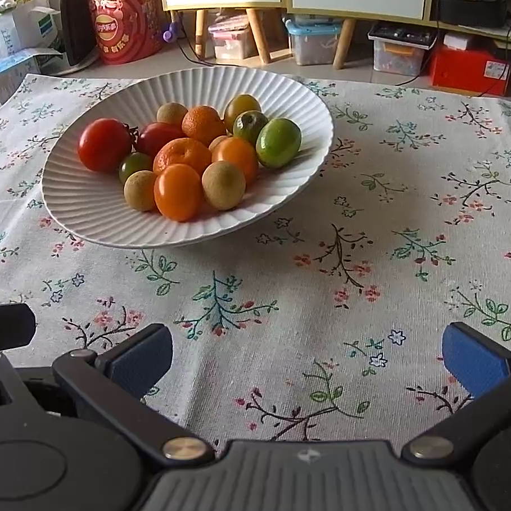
**Is the width of the olive-yellow round fruit seen at x=221, y=180 under 11 mm?
a) Yes
b) No**
b)

**Is a finger opening of 60 mm too small for the green round fruit seen at x=277, y=147?
a) No
b) Yes**
a)

**Given that the red tomato seen at x=105, y=140 won't move, must the green round fruit seen at x=277, y=147 go left or right to reach it?
a) right
b) left**
b)

**Going by the photo, to move the red tomato seen at x=105, y=140 to where the olive-yellow round fruit seen at x=221, y=180 is, would you go right or left?
a) left
b) right**
b)

